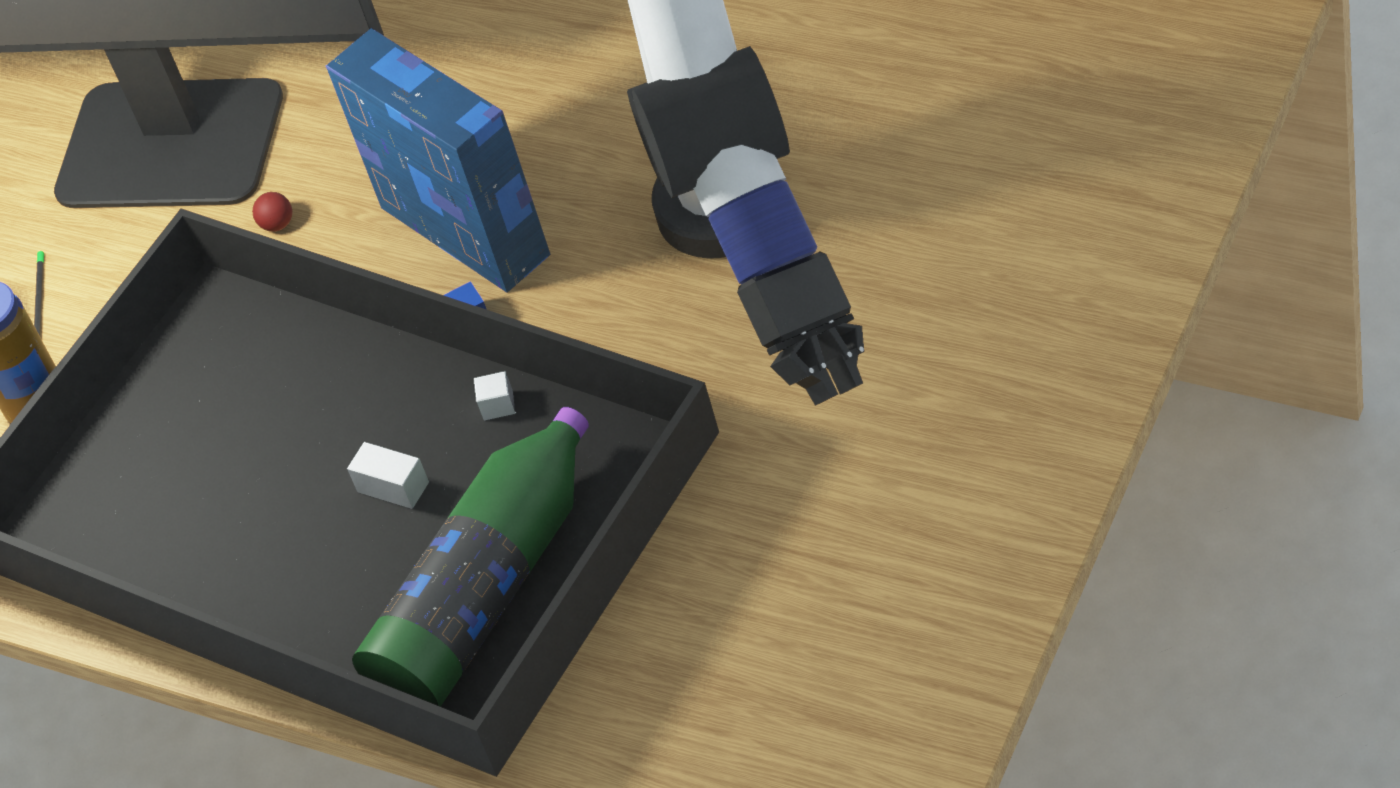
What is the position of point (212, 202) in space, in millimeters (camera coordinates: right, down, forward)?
(-493, -194, 3263)

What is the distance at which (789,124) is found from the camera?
10.477 ft

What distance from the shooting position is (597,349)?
2.959 metres

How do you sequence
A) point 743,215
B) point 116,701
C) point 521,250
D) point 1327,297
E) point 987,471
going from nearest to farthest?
point 743,215 < point 987,471 < point 521,250 < point 1327,297 < point 116,701

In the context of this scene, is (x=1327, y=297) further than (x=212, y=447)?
Yes

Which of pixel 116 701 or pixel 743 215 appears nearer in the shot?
pixel 743 215

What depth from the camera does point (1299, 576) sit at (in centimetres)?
359.2

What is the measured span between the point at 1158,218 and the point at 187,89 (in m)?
1.033

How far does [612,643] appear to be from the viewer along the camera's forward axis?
9.335 feet

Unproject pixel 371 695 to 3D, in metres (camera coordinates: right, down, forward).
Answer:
(-0.283, 0.260, 2.781)

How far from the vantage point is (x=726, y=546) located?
2888mm

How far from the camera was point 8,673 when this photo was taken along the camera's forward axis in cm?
383.7

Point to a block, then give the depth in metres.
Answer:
(494, 395), 3.002 metres

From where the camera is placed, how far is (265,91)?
3.343 m

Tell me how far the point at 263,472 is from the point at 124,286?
244mm

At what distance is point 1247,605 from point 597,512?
962mm

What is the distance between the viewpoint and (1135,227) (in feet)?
9.944

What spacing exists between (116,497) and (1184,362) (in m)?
1.328
